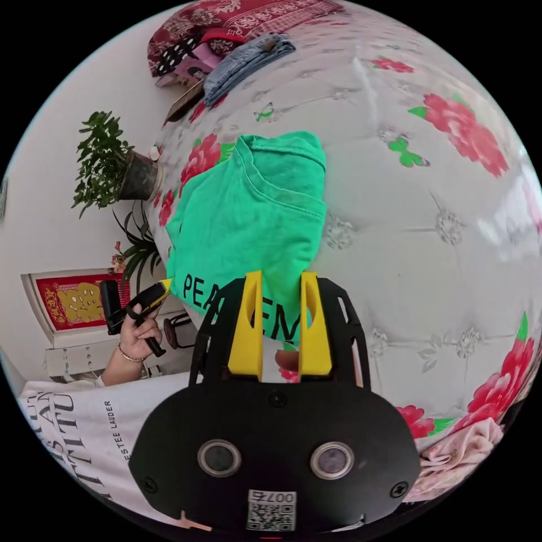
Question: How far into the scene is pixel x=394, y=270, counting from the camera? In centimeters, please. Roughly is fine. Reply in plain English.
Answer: Looks like 14 cm.

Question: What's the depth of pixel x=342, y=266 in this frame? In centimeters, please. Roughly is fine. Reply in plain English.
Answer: It's 18 cm away.

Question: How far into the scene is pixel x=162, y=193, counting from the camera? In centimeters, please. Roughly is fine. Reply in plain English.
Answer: Maybe 56 cm.

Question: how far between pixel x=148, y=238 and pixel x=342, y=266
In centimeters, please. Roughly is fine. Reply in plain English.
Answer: Around 136 cm, point to point.

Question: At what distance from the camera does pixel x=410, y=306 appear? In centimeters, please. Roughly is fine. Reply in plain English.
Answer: Roughly 13 cm.

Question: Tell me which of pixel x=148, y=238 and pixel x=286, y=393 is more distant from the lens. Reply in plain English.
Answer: pixel x=148, y=238

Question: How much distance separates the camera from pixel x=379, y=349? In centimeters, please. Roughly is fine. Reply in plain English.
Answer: It's roughly 15 cm from the lens.

